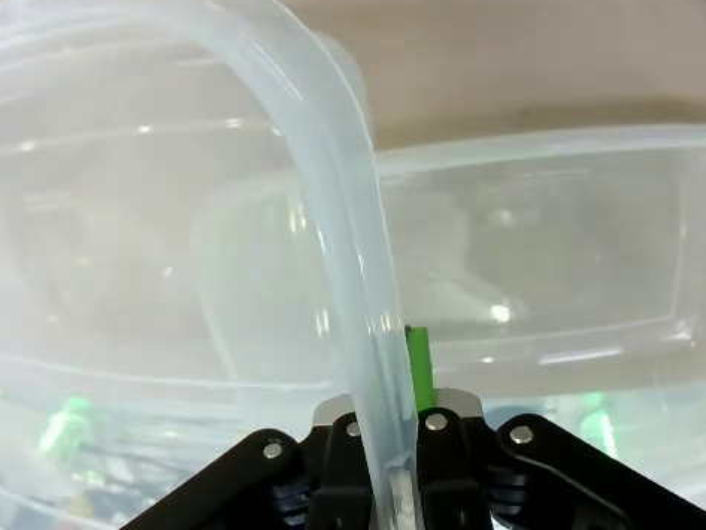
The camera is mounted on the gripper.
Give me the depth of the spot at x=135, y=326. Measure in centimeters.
I'd estimate 39.5 centimeters.
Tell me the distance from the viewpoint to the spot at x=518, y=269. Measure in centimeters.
Approximately 34.3 centimeters.
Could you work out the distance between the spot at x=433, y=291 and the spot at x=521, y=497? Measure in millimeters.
That's roughly 263 millimeters.
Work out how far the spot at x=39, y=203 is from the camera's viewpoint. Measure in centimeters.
Somewhere near 35.9 centimeters.
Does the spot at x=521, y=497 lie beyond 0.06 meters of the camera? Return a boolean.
True
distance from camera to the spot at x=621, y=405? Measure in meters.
Somewhere near 0.371 meters.
